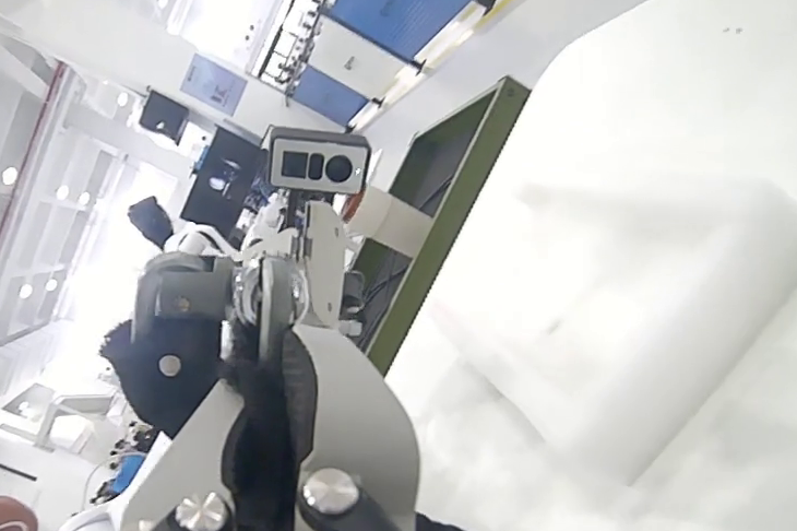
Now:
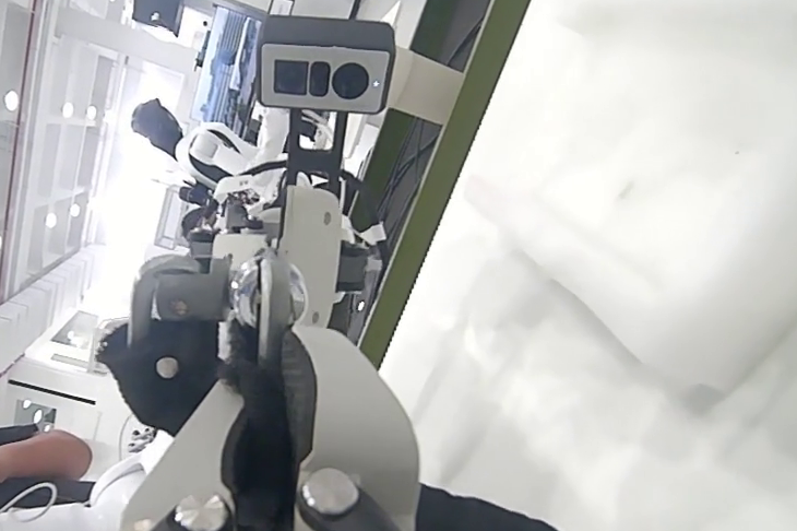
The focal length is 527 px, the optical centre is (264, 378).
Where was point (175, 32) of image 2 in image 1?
[176, 141]
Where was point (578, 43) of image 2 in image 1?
[524, 210]
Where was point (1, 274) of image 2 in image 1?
out of view
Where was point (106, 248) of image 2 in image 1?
[74, 325]
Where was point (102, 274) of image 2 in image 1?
[66, 350]
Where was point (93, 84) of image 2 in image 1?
[90, 174]
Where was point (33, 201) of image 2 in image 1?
[11, 271]
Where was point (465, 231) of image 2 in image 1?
[426, 347]
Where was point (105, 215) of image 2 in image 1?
[79, 295]
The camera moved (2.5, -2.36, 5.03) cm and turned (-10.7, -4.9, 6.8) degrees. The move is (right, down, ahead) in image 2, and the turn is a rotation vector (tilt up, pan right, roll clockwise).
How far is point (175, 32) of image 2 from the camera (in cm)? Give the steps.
In image 1: (176, 141)
Lens distortion: too large to triangulate
Depth ≈ 550.3 cm
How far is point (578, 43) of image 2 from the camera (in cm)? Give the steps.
In image 1: (524, 210)
Lens distortion: too large to triangulate
Depth ≈ 38.3 cm
